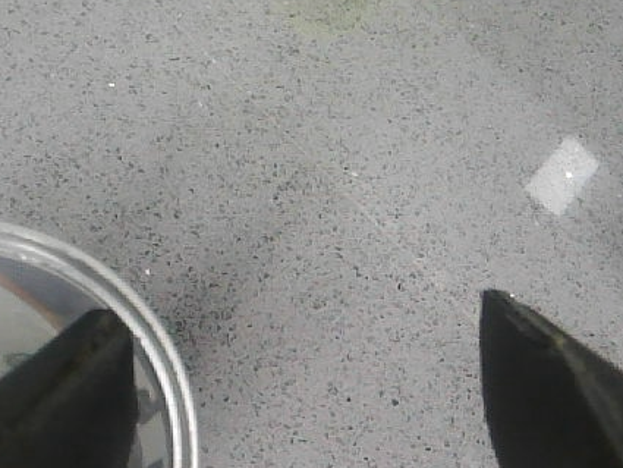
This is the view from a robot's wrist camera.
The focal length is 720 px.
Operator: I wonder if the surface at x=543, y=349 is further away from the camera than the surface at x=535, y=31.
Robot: no
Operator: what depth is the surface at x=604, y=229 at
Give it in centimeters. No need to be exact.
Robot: 42
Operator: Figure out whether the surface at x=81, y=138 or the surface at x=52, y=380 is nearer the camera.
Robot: surface at x=52, y=380
